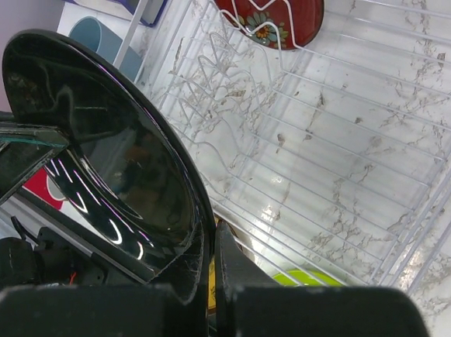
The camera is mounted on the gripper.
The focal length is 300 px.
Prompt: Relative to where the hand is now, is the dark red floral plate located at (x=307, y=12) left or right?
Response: For the dark red floral plate located at (x=307, y=12), it's right.

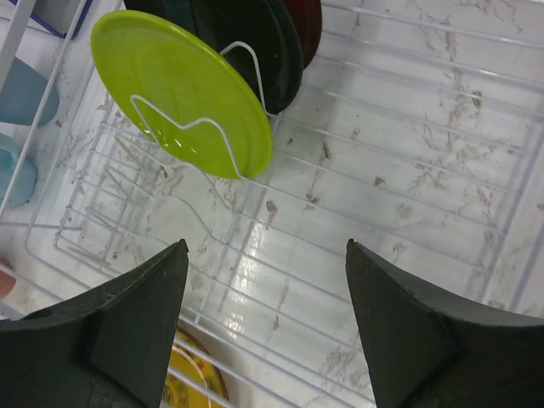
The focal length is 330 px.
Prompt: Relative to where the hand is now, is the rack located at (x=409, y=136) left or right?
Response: For the rack located at (x=409, y=136), it's right.

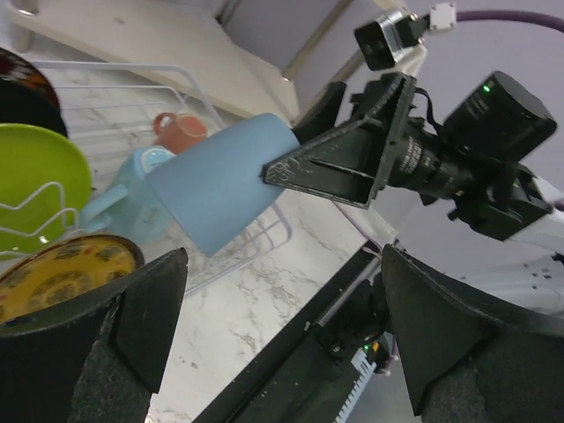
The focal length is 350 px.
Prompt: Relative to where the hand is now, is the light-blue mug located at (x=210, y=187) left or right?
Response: For the light-blue mug located at (x=210, y=187), it's left.

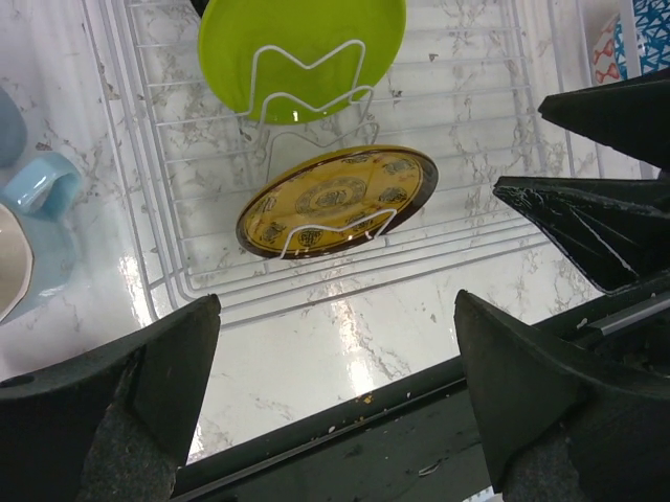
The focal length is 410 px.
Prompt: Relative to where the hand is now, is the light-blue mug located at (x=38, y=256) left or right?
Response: For the light-blue mug located at (x=38, y=256), it's left.

